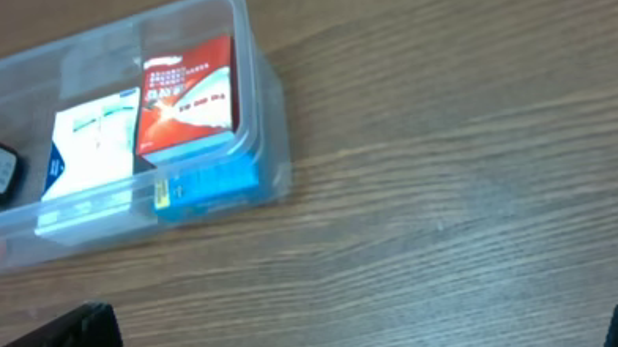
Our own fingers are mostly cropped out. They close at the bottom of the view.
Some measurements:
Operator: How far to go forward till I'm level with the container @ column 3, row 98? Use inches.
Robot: The approach depth from the fingertips to the container @ column 3, row 98 is about 12.4 inches.
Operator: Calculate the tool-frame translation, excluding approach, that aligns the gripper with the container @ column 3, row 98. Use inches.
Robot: Aligning the claw with the container @ column 3, row 98 in the tool frame takes 11.3 inches to the left and 2.6 inches down.
